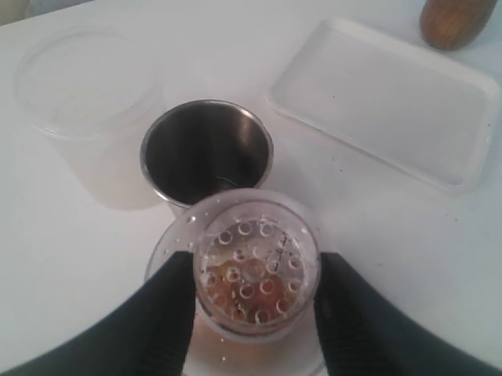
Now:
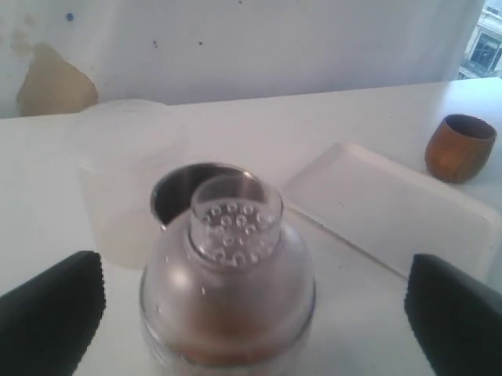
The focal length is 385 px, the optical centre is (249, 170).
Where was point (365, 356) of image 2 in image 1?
[374, 258]
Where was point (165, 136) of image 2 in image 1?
[137, 75]
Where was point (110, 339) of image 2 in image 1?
[133, 287]
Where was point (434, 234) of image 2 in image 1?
[433, 117]
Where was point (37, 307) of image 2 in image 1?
on the gripper
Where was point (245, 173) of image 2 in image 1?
[241, 111]
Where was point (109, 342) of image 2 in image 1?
[133, 290]
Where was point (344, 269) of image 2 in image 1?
[346, 173]
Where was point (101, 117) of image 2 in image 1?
[53, 61]
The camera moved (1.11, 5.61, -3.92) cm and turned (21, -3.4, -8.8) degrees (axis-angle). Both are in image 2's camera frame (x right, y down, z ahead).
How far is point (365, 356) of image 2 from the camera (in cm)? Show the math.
In image 1: (374, 258)
Lens distortion: small
Without the rotation = (374, 258) rotated by (-21, 3.4, 8.8) degrees = (396, 458)
Shift in y = 458 - 356 = 102 px
Pixels from centre = 458 - 170 = 288 px
Depth = (focal length × move down - pixels from centre × move ahead) / shift = (385 × 5.61 - 288 × (-3.92)) / 102 = (2159.85 - (-1128.96)) / 102 = 3288.81 / 102 = 32.2 cm
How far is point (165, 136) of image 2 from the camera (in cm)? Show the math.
In image 1: (137, 75)
Lens distortion: small
Without the rotation = (137, 75) rotated by (-21, 3.4, 8.8) degrees = (169, 204)
Shift in y = 204 - 136 = 68 px
Pixels from centre = 204 - 170 = 34 px
Depth = (focal length × move down - pixels from centre × move ahead) / shift = (385 × 5.61 - 34 × (-3.92)) / 68 = (2159.85 - (-133.28)) / 68 = 2293.13 / 68 = 33.7 cm
